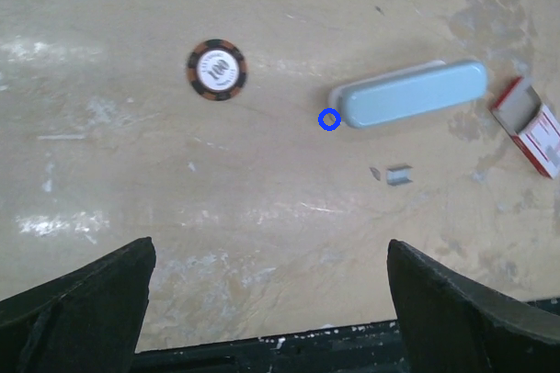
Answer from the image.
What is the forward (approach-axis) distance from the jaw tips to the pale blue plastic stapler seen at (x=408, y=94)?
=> 14.0 cm
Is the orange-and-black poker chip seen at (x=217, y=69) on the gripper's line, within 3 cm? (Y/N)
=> N
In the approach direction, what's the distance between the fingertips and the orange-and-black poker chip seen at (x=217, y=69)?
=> 15.0 cm
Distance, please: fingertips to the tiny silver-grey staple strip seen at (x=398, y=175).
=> 21.1 cm
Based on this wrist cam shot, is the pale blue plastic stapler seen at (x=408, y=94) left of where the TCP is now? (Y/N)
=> N
